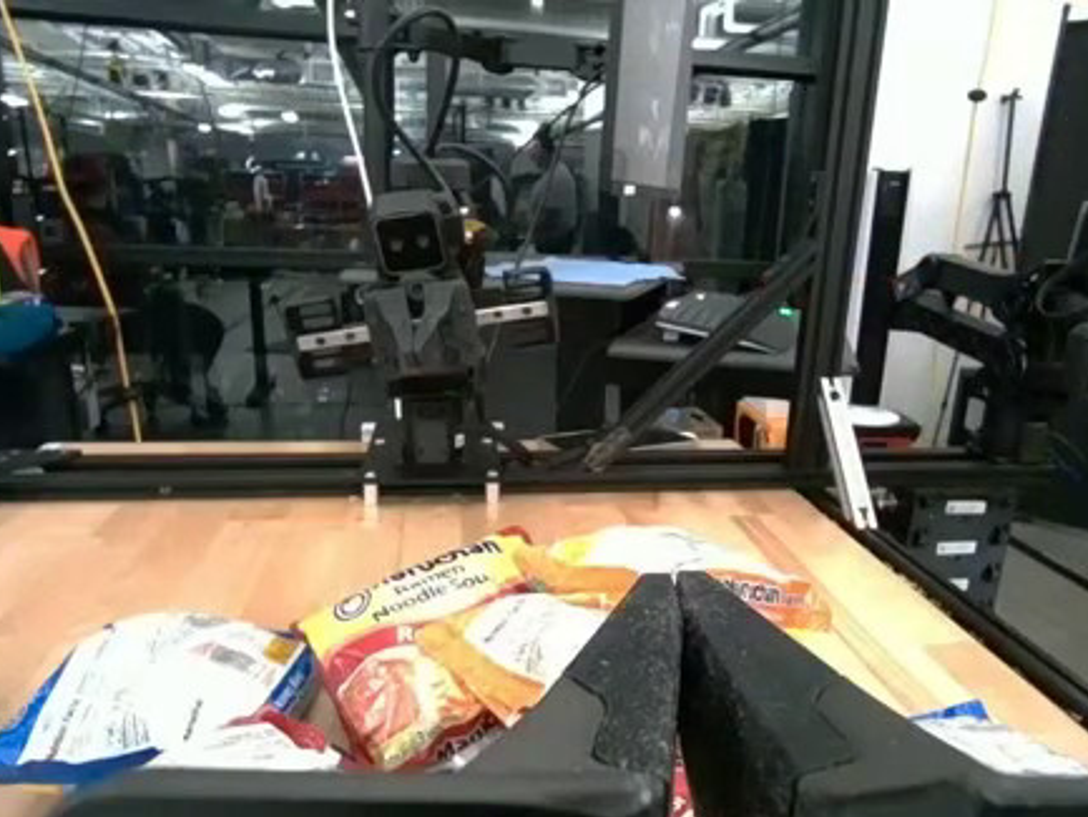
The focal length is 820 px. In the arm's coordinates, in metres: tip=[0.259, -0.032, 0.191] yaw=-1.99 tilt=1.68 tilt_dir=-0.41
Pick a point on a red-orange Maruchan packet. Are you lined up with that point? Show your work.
Red-orange Maruchan packet: pixel (415, 717)
Going straight down, the gripper lands: below the picture
Offset right in the picture ~ -0.077 m
Offset up in the picture ~ 0.202 m
Picture right, in the arm's axes = (cos(yaw), sin(yaw)) = (cos(-1.99), sin(-1.99)) = (-0.407, -0.913)
Picture up, in the arm's axes = (-sin(yaw), cos(yaw)) = (0.913, -0.407)
Move = offset right * picture right + offset up * picture up = -0.077 * (-0.407, -0.913) + 0.202 * (0.913, -0.407) = (0.216, -0.012) m
Target = tip + move = (0.259, -0.032) + (0.216, -0.012) = (0.475, -0.044) m
Length of the move = sqrt(0.216**2 + (-0.012)**2) = 0.216 m
Lined up (within 0.02 m)? 0.216 >= 0.02, so no
